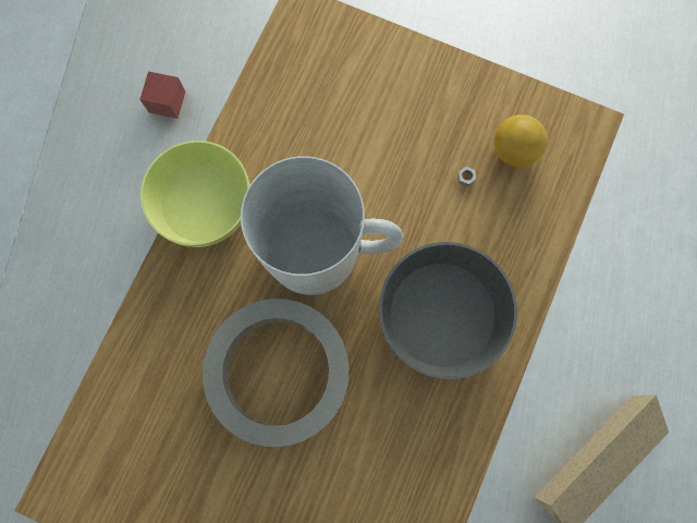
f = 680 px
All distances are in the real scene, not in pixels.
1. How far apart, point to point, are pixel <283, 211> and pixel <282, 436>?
Around 16.6 cm.
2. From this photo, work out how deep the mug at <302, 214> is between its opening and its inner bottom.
Around 9.9 cm.
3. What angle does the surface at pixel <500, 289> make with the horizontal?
Around 76°.
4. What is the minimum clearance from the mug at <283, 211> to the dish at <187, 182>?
Around 1.6 cm.
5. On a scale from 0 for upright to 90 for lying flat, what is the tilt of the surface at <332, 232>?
Around 90°.
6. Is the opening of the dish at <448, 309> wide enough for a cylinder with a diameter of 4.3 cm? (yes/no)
Yes.
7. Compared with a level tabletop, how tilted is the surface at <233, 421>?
Around 0°.
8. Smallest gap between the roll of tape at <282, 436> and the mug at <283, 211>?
Around 0.8 cm.
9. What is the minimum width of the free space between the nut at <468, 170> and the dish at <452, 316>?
Around 6.1 cm.
